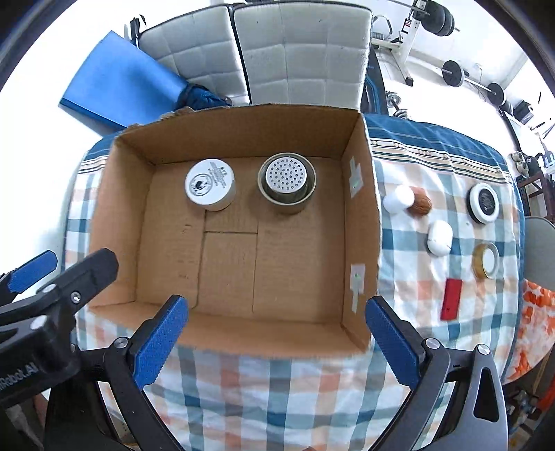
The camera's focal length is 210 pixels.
**Does the photo show a red block?**
Yes

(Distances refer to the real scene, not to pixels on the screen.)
**how far apart the point at 229,279 and the point at 329,249**
143 millimeters

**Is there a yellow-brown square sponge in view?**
No

**At which pixel can you see a white oval case, and how far away, in millimetres?**
440,238, 252 millimeters

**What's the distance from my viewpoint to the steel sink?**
Can't see any steel sink

**the depth at the open cardboard box @ 361,215?**
218 millimeters

**white round jar visible?**
Yes

